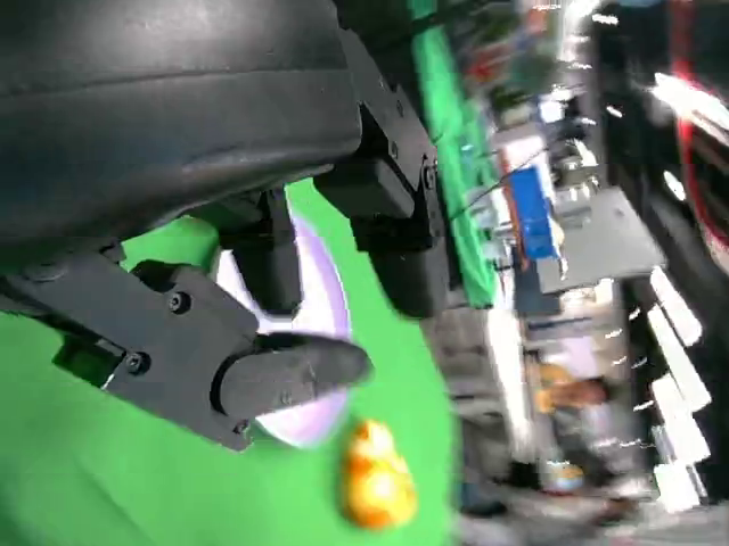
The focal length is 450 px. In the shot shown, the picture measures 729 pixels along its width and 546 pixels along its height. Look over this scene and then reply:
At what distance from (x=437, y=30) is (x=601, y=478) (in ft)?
8.43

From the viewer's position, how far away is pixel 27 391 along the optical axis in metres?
0.20

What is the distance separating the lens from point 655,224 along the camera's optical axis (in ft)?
16.55

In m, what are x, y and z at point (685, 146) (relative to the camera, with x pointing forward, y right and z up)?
(4.288, 3.039, 1.253)

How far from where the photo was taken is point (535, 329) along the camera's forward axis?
18.618 feet

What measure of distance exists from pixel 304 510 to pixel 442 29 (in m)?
1.12

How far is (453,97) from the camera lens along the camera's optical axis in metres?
1.07

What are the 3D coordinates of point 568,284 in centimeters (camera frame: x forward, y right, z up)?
(137.2, 60.7, -3.1)

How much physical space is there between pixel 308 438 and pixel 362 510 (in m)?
0.12

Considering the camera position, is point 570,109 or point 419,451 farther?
point 570,109

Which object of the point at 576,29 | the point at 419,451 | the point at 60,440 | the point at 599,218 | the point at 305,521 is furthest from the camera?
the point at 599,218

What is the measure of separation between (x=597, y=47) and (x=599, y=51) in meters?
0.06

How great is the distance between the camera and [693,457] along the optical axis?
14.482ft

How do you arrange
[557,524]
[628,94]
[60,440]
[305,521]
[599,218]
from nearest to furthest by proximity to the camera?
[60,440] → [305,521] → [599,218] → [557,524] → [628,94]

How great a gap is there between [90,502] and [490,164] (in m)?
1.42

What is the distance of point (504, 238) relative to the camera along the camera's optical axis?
114.6cm

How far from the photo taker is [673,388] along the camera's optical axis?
477.9 cm

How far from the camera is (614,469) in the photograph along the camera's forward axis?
2.52 meters

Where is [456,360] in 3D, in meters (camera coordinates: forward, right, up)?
(3.875, 0.736, -0.737)

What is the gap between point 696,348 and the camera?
468.5 centimetres

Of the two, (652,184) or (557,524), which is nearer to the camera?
(557,524)

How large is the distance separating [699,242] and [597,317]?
4.497ft

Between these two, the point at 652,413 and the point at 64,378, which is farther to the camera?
the point at 652,413
